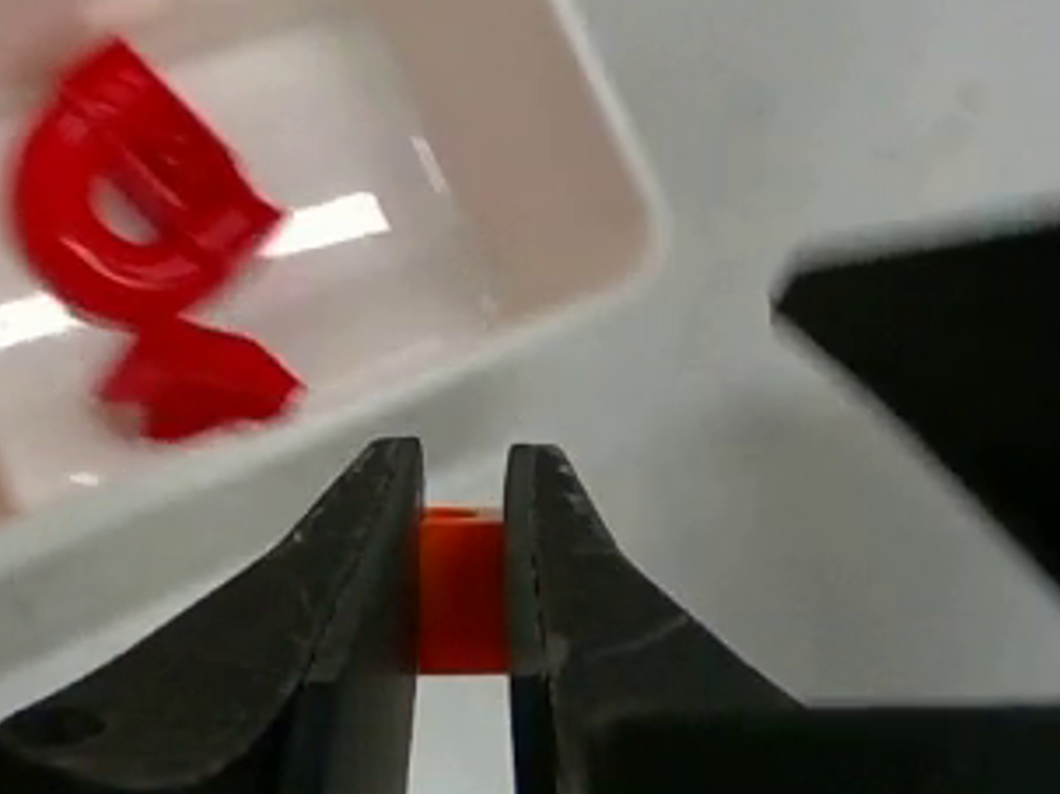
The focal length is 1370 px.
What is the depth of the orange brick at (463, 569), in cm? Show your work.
Actual span ≈ 1.6 cm
Edges: (463, 508), (463, 673)
Span in the image = 673 - 508 = 165 px
Distance from the camera = focal length * actual span / span in the image = 1370 * 1.6 / 165 = 13.3 cm
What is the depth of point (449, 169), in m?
0.29
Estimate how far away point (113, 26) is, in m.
0.26
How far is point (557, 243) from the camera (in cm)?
27.2
